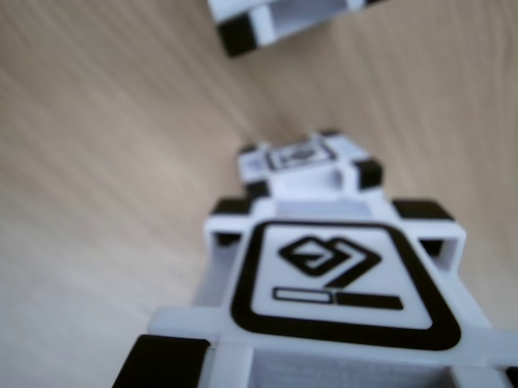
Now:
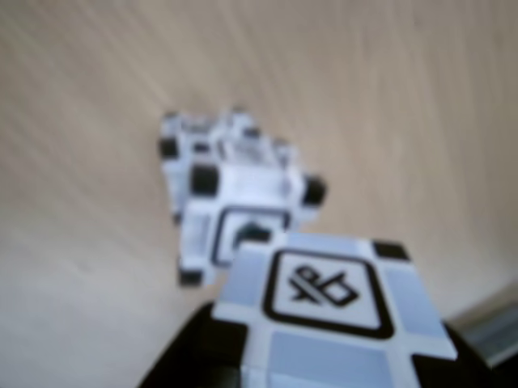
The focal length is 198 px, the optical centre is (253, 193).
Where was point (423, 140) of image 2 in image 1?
[391, 128]
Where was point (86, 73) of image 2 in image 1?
out of view
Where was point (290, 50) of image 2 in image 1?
[200, 22]
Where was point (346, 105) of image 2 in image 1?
[290, 93]
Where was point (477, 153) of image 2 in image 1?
[454, 138]
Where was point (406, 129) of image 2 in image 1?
[369, 117]
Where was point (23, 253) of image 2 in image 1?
out of view
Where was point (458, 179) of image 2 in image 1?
[435, 170]
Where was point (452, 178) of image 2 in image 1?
[429, 169]
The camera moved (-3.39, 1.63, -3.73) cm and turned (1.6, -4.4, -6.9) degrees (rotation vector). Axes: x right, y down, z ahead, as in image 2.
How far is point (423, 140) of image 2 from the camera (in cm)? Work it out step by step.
Match in image 1: (391, 128)
Lens distortion: small
Corrected for the turn = (391, 128) rotated by (-1.6, 4.4, 6.9) degrees = (421, 149)
Shift in y = 149 − 140 = 9 px, too small to triangulate
Depth ≈ 16.0 cm
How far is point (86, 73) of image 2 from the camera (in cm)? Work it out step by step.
Match in image 1: out of view, so can't triangulate
Depth ≈ 13.5 cm
